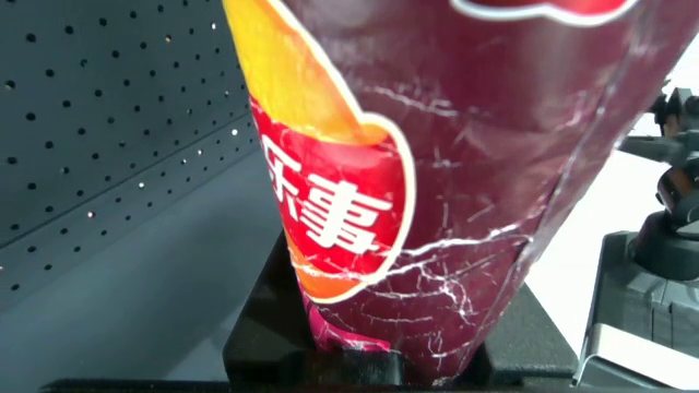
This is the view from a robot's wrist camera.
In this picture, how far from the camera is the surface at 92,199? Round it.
0.30 m
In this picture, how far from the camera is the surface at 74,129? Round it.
0.27 m
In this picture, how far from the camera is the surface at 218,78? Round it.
0.38 m
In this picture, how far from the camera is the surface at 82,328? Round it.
0.27 m
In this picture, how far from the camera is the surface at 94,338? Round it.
0.27 m
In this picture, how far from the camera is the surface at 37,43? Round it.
0.24 m
